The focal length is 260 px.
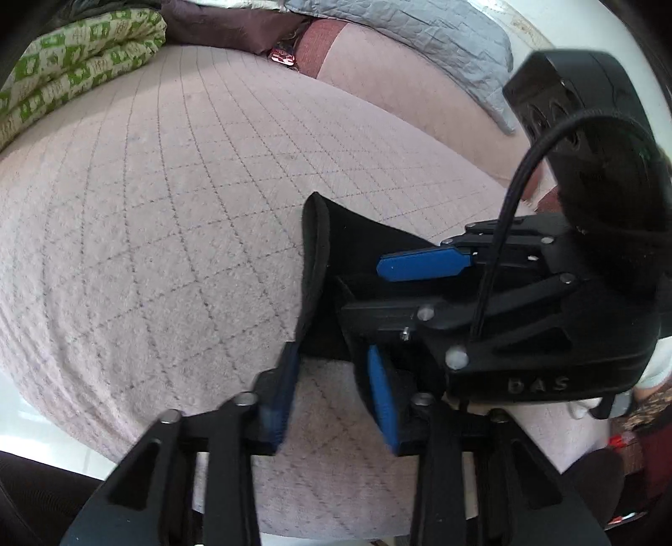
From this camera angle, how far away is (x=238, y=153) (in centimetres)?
20.2

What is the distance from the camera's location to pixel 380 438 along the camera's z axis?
0.399 feet

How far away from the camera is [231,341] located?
11.8 centimetres

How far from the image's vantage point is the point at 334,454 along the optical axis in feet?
0.356

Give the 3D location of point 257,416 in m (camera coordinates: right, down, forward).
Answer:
(-0.025, 0.044, 0.072)

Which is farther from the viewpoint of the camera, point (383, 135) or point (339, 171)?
point (383, 135)

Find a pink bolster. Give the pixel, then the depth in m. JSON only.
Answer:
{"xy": [398, 88], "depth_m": 0.492}

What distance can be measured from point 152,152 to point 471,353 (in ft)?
0.838

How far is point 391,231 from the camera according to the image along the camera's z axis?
0.217 m

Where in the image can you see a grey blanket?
[411,37]

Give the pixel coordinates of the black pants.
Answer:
(331, 252)

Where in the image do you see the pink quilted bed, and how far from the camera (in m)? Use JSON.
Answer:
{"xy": [168, 209], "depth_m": 0.139}

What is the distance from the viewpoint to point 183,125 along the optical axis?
7.72 inches

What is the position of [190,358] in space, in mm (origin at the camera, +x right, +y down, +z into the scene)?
(-68, 37, 105)

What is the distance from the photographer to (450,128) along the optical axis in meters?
0.538

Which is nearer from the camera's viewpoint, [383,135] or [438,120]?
[383,135]

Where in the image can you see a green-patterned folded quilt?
(71, 63)

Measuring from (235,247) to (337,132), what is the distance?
245 mm

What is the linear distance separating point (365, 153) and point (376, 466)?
322mm

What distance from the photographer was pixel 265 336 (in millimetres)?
126

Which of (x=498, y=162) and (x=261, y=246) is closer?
(x=261, y=246)

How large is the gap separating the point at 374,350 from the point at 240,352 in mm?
65
